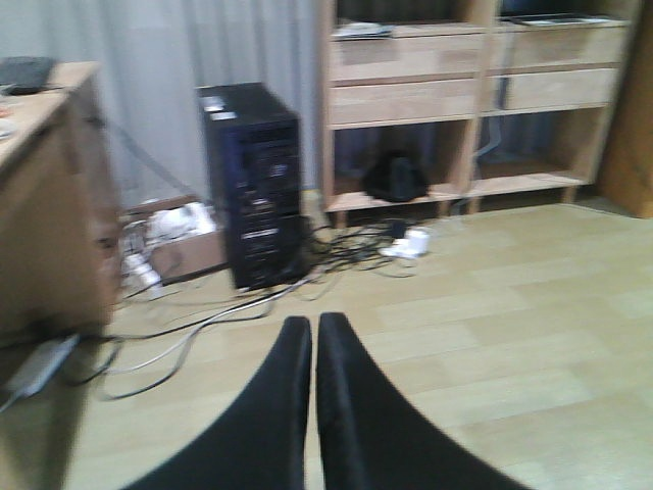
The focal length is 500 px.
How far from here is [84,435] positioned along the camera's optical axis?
1.234m

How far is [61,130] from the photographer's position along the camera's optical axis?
1.308 metres

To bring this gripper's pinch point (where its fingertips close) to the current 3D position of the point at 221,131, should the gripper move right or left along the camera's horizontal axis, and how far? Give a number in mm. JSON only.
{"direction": "left", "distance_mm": 272}

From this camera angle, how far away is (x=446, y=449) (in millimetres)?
67

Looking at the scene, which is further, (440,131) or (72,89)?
(440,131)

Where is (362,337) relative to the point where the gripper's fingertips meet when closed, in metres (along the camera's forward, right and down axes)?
(1.405, 0.141, 0.311)

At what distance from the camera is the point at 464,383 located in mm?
1345

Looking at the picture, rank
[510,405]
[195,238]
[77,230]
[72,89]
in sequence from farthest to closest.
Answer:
[195,238] > [77,230] > [72,89] > [510,405]

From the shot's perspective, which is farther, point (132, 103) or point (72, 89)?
point (132, 103)

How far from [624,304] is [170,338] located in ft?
4.714

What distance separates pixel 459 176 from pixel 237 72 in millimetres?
1019

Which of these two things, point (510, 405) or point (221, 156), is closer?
point (510, 405)

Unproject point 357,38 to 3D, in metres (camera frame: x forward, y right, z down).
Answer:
(1.734, 0.142, -0.639)

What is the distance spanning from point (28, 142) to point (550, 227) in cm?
190.6

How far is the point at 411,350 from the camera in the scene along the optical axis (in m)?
1.466

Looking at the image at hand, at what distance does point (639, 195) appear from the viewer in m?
2.164

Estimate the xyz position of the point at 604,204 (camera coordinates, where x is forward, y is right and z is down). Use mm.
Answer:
(2279, 1291, -91)

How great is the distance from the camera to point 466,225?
214.8 centimetres

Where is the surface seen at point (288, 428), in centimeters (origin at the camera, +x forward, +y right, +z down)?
(7.2, -0.4, 2.9)

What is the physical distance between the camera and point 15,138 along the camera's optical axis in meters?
0.940

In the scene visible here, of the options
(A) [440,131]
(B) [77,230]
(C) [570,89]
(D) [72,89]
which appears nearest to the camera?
(D) [72,89]

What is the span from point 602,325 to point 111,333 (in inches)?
59.12

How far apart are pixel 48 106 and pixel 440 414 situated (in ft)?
3.839

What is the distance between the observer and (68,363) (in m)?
1.459

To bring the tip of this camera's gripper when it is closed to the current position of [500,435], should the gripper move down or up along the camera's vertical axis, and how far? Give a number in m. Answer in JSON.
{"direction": "down", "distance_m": 0.465}

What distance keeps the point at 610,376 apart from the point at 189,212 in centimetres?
142.9

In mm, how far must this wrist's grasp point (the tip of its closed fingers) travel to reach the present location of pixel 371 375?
33
